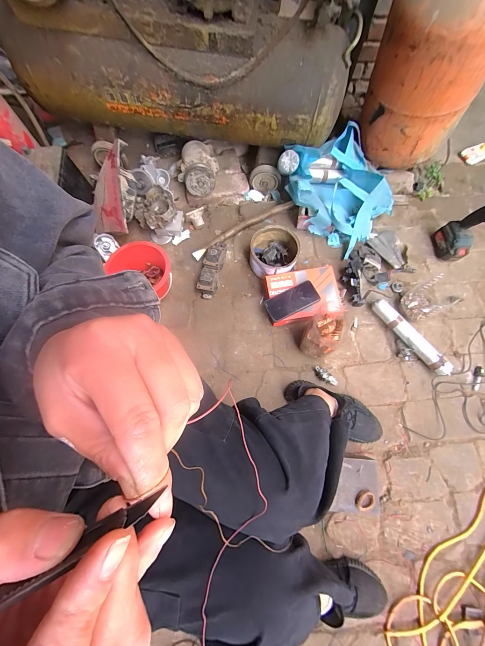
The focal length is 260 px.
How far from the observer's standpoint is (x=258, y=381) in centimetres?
77.1

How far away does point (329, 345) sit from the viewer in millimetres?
676

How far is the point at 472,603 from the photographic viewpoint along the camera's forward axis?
0.591 m

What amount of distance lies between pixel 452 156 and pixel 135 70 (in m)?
1.168

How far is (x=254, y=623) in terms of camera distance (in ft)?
0.858

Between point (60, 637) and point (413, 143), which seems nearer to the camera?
point (60, 637)

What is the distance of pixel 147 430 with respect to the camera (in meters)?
0.116

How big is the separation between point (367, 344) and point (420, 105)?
28.11 inches

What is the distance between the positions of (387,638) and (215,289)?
0.930m

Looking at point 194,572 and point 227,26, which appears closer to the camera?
point 194,572

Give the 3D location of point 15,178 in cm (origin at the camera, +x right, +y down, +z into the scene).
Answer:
(-21.3, -13.6, 24.6)

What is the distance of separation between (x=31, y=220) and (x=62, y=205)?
3.4 centimetres

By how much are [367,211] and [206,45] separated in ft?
2.093

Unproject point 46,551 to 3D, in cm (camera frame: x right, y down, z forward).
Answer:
(-7.2, 8.4, 9.6)

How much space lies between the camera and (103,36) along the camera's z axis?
0.632 m

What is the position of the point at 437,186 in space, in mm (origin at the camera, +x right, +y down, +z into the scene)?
(739, -520, 994)

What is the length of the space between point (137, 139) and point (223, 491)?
1.214 metres

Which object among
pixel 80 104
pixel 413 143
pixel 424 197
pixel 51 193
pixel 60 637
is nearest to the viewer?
pixel 60 637

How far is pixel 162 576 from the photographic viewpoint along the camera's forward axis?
11.32 inches

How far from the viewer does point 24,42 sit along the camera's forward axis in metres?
0.646

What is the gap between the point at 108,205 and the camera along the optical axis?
29.67 inches

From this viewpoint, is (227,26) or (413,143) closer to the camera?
(227,26)

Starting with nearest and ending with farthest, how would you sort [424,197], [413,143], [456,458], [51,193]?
[51,193]
[456,458]
[413,143]
[424,197]
